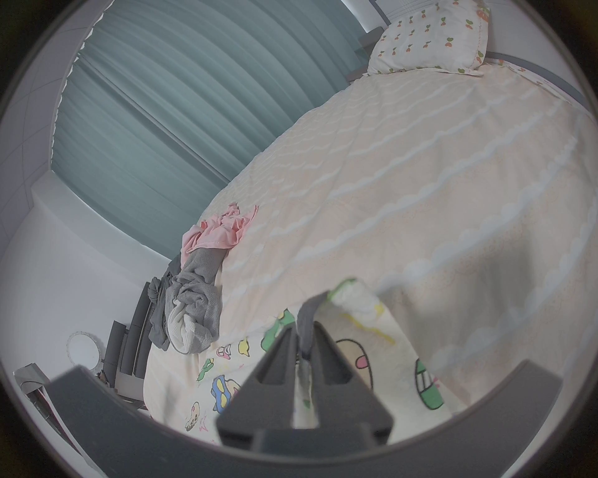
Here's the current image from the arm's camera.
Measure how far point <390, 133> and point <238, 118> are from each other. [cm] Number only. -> 124.9
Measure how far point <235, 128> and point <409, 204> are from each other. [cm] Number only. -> 139.2
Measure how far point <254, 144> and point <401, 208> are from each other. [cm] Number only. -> 136.1
